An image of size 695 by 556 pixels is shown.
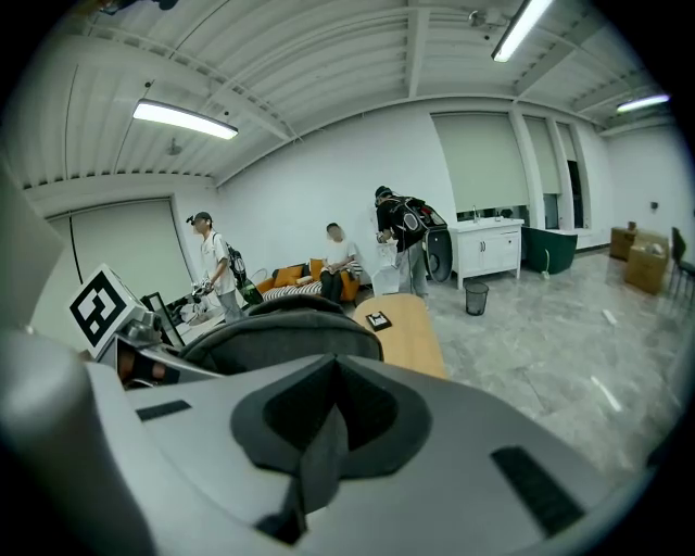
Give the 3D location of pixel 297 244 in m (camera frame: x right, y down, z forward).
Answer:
(-0.723, -0.534, 2.540)

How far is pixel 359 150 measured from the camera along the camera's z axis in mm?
1898

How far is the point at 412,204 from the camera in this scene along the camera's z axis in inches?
48.46

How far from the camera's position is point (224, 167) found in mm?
2220

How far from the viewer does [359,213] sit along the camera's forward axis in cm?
218.1

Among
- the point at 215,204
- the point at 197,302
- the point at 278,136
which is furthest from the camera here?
the point at 215,204

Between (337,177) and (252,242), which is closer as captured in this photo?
(337,177)

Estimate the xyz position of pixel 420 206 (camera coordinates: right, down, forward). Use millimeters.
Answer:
(652, -594, 1226)

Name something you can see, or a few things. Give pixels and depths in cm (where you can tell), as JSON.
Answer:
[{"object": "table", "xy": [412, 330], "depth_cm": 78.9}, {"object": "backpack", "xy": [270, 338]}]

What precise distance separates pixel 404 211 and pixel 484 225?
3.769ft

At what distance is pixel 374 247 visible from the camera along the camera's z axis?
2276 mm

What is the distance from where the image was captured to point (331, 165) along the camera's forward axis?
2.044m

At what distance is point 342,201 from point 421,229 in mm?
1412

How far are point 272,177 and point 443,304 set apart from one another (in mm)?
2991

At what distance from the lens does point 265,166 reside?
7.312 ft

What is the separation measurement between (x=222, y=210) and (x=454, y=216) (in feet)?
12.887

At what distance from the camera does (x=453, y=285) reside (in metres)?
1.916

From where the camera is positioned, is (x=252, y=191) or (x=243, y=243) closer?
(x=252, y=191)
